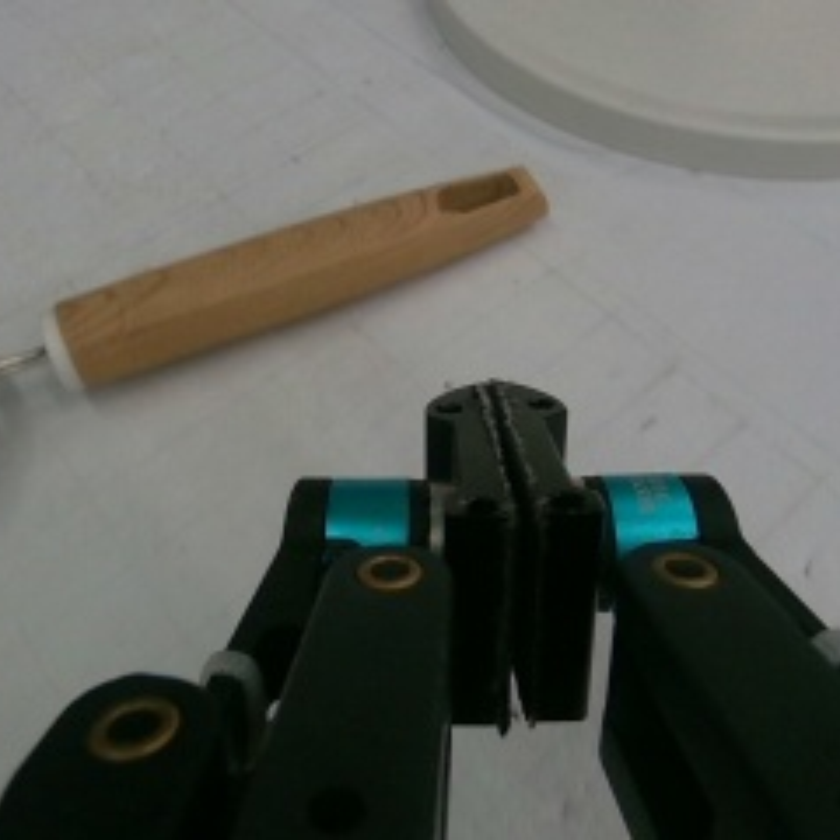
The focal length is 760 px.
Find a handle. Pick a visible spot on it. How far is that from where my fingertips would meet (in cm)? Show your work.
Where the fingertips would meet: pixel (468, 463), depth ≈ 11.2 cm
Handle: pixel (292, 271), depth ≈ 17.1 cm
Ahead = object depth - fingertip depth = 17.1 - 11.2 = 5.9 cm
Right of the fingertips ≈ -3.5 cm
Down from the fingertips ≈ -4.0 cm
Distance = √(ahead² + right² + down²) = √(5.9² + (-3.5)² + (-4.0)²) = 7.9 cm
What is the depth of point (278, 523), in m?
0.16
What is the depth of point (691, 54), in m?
0.22
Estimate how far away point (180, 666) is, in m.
0.14
